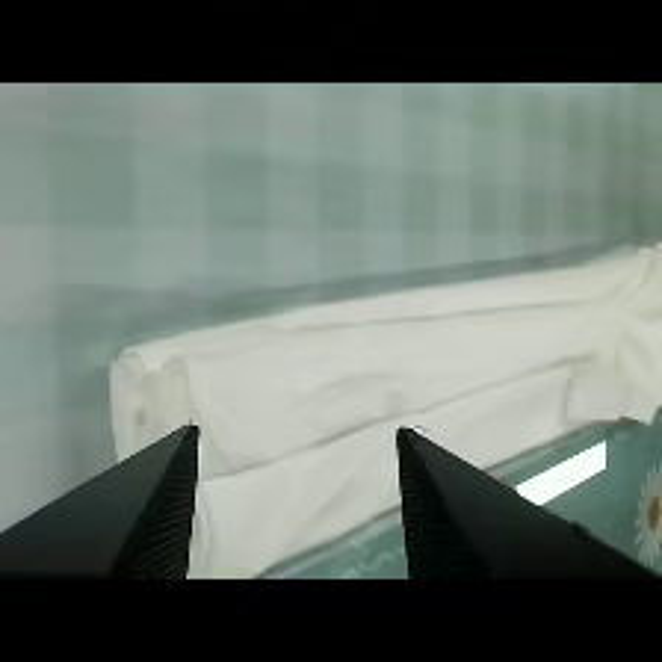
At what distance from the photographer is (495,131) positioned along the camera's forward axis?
521 mm

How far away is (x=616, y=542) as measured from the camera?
72.4 centimetres

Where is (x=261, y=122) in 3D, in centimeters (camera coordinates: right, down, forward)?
(-2.4, -11.2, 36.1)

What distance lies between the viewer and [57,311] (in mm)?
290

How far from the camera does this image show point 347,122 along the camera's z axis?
0.408m

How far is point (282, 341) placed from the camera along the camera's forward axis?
1.246 ft

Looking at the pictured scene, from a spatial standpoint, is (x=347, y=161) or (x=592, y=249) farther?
(x=592, y=249)

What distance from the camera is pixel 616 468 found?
715 mm

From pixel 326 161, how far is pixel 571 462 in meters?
0.395

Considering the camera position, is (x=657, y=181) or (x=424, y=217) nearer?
(x=424, y=217)

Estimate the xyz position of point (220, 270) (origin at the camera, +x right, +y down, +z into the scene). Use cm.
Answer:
(-4.3, -3.5, 34.7)

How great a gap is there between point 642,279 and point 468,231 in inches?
10.74

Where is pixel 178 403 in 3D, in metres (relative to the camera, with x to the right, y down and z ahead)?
(-0.061, 0.029, 0.334)

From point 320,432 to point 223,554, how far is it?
3.44 inches

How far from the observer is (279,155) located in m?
0.371

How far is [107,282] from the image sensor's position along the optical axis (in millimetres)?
305

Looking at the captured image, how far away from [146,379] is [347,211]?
0.161 m

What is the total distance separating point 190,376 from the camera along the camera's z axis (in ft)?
1.107

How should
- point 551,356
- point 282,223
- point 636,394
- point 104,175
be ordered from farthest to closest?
1. point 636,394
2. point 551,356
3. point 282,223
4. point 104,175

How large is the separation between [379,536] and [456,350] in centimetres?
14.0

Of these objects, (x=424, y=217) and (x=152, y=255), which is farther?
(x=424, y=217)

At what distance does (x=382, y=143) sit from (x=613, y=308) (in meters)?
0.364

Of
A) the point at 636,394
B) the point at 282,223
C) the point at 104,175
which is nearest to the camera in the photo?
the point at 104,175
